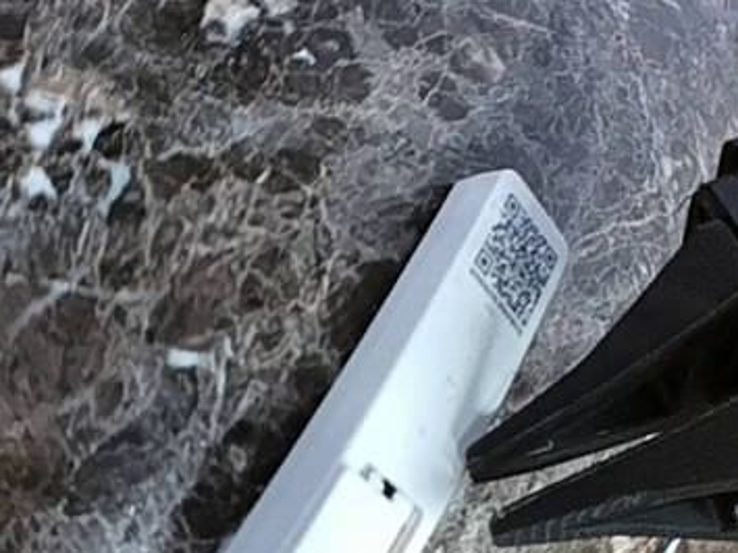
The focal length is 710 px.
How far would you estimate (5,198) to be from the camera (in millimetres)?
127

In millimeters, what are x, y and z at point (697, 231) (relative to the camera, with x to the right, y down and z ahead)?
(75, -10, 152)

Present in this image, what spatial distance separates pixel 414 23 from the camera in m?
0.20

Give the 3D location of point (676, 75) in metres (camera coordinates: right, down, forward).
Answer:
(0.145, -0.092, 0.305)

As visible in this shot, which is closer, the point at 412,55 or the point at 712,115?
the point at 412,55

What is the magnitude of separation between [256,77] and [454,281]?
0.221 ft

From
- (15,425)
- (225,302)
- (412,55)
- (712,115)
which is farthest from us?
(712,115)

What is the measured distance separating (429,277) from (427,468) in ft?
0.15

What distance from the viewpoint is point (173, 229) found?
0.15 m

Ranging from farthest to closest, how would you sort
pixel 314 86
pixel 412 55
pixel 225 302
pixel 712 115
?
pixel 712 115 > pixel 412 55 > pixel 314 86 > pixel 225 302

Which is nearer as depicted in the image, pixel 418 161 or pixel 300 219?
pixel 300 219

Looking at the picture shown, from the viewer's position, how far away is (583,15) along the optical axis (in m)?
0.26

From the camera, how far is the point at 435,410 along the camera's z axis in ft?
0.54

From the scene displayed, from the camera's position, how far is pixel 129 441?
139 millimetres

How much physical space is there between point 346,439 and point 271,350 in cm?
2.8

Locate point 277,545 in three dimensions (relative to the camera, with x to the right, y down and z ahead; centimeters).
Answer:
(-1.7, 5.5, 13.7)

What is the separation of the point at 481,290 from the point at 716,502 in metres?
0.08

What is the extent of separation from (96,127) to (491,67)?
130mm

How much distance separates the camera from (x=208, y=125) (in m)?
0.16

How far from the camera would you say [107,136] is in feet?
0.46

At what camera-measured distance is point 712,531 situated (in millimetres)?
159

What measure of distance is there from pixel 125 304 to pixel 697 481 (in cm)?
12.4

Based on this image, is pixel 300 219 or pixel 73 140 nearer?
pixel 73 140
